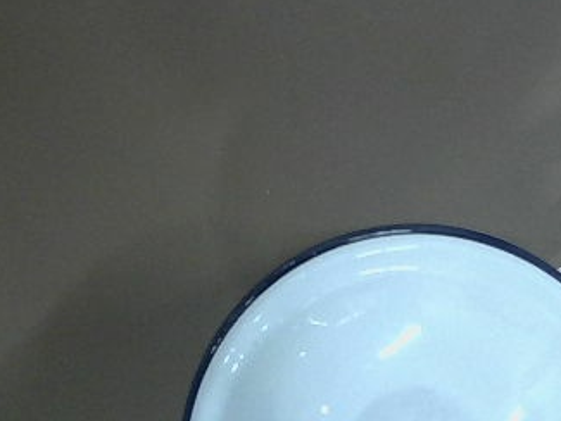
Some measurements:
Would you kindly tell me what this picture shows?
The picture shows part of a shiny white dish with a dark rim on a plain grey-brown surface.
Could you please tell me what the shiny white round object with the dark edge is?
It is a dish, such as a bowl or plate, with an enamel-like look.
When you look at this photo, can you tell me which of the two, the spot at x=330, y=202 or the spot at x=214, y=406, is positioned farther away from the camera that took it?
the spot at x=330, y=202
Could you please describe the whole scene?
A glossy white round dish with a dark blue rim sits at the lower right, partly cut off by the edge of the photo. It rests on a plain grey-brown surface, and bright reflections of light show on its inside. The rest of the surface is mostly empty, with some soft shadows.
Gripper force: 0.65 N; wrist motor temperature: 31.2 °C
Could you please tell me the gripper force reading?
The gripper force reading is 0.65 N.
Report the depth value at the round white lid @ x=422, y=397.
17.4 centimeters
